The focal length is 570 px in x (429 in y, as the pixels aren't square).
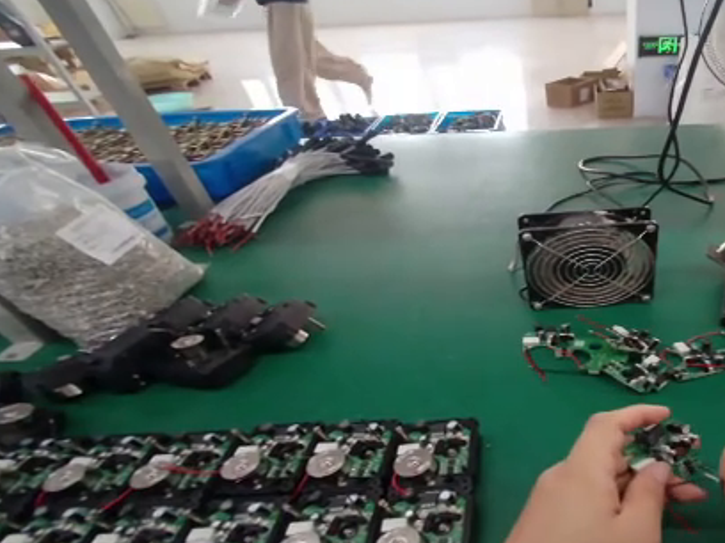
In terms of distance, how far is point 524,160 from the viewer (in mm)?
3674

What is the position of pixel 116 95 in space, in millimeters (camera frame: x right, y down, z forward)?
(-246, -253, 800)

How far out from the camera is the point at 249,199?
876mm

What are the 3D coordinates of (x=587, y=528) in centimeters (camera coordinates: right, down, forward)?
(9.2, 14.8, 22.0)

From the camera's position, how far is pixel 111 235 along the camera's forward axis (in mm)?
638

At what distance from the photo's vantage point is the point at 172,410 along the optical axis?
53.1cm

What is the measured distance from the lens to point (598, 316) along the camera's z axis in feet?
1.689

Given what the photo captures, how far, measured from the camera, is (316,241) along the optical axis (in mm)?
882

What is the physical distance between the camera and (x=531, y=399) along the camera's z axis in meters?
0.420

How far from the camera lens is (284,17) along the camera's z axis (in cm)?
357.6

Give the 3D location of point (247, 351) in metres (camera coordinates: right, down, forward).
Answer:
(-0.089, 0.092, 0.546)

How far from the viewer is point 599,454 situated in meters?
0.247
